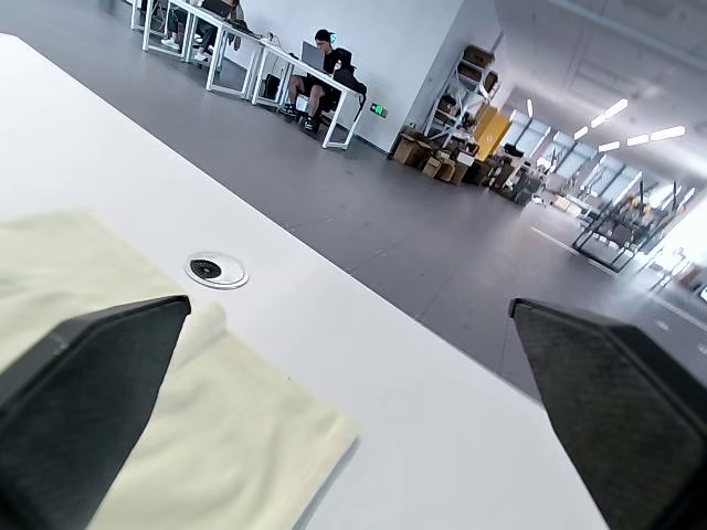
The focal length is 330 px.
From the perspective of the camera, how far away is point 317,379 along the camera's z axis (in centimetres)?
28.2

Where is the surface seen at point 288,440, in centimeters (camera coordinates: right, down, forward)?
(-4.4, 10.8, 23.1)

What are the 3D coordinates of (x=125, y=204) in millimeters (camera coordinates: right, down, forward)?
(-258, -89, 380)

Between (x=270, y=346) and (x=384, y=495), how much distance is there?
0.474 feet

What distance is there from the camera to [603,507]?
0.06 meters

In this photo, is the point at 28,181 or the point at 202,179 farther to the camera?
the point at 202,179

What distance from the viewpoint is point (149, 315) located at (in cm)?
7.9

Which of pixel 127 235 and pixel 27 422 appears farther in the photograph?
pixel 127 235

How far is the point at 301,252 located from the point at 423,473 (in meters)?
0.29

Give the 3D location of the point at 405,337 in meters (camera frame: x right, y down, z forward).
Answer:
(0.059, 0.060, 0.375)

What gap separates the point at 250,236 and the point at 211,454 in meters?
0.28

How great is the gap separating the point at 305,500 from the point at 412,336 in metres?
0.21

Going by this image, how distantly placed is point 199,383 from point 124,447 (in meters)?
0.18

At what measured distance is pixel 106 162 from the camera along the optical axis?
43.4cm

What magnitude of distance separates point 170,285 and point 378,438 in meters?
0.23

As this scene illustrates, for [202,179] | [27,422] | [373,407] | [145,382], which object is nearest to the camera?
[27,422]

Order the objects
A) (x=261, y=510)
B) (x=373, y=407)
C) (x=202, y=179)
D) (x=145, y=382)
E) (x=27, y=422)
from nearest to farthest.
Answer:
(x=27, y=422)
(x=145, y=382)
(x=261, y=510)
(x=373, y=407)
(x=202, y=179)

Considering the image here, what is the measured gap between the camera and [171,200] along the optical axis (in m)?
0.42

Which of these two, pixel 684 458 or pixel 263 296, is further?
pixel 263 296

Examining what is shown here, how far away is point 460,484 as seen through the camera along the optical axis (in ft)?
0.83

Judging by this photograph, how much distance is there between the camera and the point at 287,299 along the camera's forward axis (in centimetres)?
35.2

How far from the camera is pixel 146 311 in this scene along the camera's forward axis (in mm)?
79

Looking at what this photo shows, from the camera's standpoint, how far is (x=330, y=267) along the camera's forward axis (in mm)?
436
